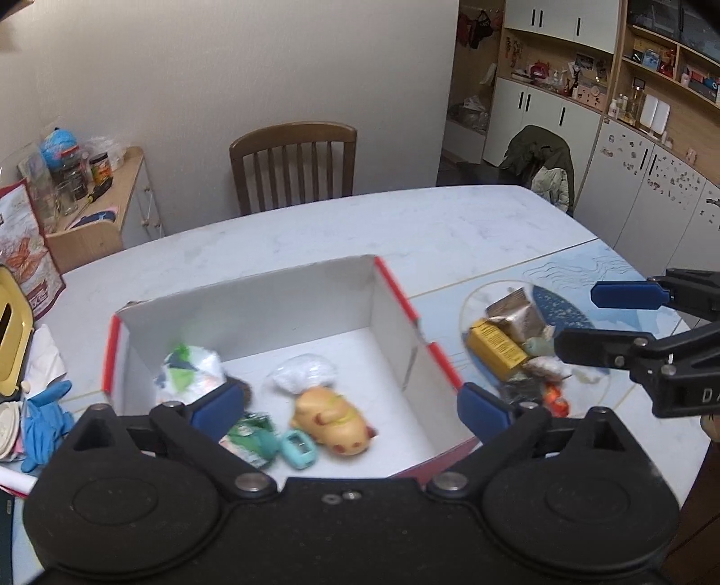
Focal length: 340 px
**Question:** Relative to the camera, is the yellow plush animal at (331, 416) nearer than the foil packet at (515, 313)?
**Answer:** Yes.

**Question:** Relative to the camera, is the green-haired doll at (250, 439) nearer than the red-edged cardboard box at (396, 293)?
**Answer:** Yes.

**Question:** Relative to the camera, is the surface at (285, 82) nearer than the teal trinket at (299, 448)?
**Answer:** No.

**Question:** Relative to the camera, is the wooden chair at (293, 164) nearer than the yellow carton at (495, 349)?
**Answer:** No.

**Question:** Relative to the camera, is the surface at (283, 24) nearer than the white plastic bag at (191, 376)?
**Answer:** No.

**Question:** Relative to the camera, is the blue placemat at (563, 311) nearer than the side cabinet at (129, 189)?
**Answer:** Yes.

